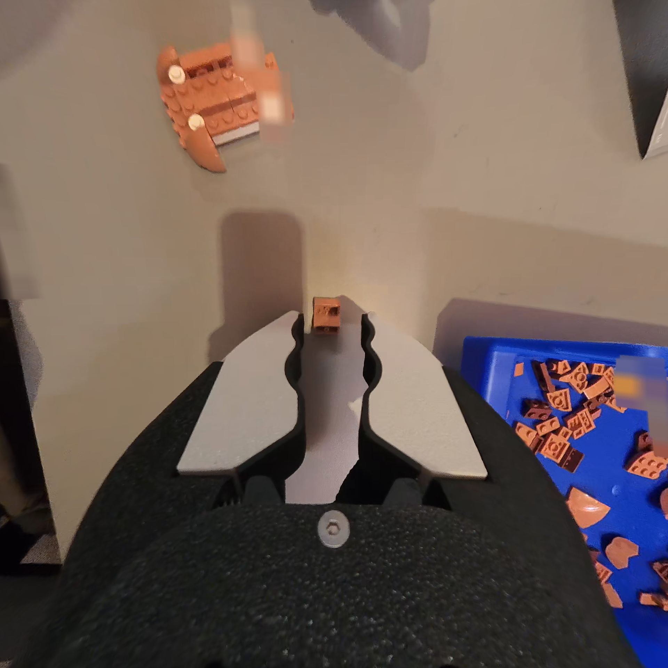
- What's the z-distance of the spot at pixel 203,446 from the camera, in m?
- I'd say 0.067 meters.
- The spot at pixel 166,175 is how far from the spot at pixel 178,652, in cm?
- That's roughly 20.0 centimeters.
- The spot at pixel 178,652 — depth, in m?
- It's 0.037 meters away.
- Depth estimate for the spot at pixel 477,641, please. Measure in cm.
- It's 3.9 centimeters away.
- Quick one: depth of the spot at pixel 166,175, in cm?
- Estimated at 16.3 centimeters.
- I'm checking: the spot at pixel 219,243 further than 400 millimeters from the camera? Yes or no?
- No
